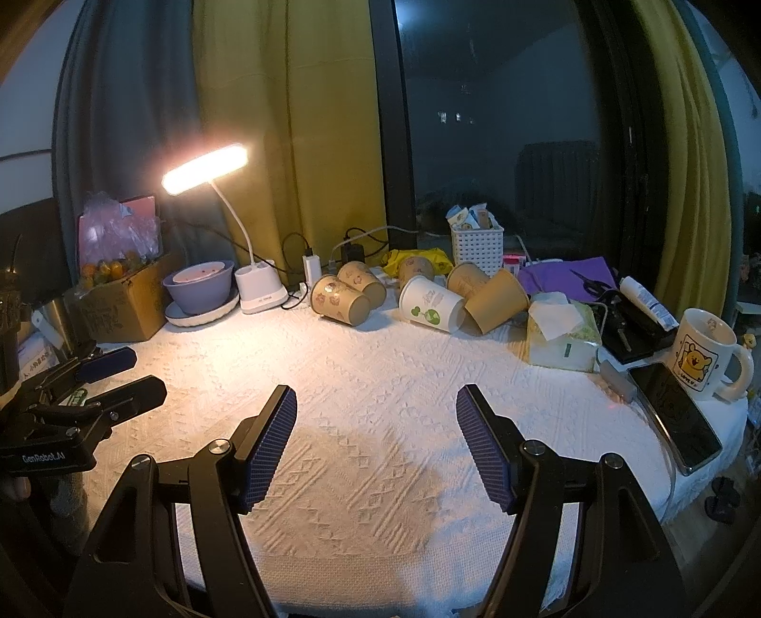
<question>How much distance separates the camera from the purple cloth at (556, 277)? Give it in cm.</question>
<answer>approximately 46.5 cm</answer>
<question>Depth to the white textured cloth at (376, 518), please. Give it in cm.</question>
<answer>approximately 18.1 cm</answer>
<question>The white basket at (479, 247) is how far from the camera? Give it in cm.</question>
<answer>approximately 52.1 cm</answer>
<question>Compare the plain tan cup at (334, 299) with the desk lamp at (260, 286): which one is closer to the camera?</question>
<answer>the plain tan cup</answer>
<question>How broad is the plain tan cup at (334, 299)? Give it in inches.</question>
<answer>approximately 2.2 in</answer>
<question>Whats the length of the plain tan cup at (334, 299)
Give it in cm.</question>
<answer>approximately 9.9 cm</answer>
